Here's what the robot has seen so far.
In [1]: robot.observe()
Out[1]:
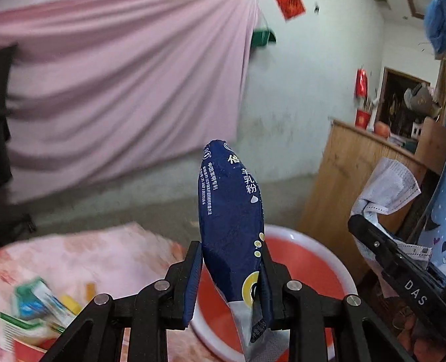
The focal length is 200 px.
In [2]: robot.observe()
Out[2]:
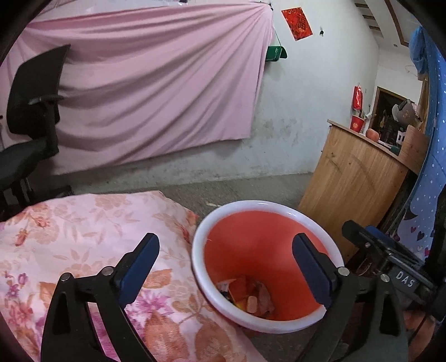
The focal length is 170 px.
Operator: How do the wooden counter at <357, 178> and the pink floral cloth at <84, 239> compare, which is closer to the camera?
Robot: The pink floral cloth.
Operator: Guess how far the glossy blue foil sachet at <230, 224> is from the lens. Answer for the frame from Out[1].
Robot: Around 11.6 cm.
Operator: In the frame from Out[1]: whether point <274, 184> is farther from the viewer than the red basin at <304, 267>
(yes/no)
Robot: Yes.
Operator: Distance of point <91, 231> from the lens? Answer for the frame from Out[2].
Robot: Around 20.4 cm.
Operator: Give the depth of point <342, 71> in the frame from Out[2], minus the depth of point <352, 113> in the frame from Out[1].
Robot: -83.9 cm.
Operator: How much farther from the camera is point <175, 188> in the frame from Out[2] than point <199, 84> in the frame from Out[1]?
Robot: 23.5 cm.
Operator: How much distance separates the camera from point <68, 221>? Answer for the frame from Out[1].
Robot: Around 89.6 cm.
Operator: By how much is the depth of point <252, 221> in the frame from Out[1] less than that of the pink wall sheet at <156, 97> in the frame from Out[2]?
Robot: 69.7 cm.
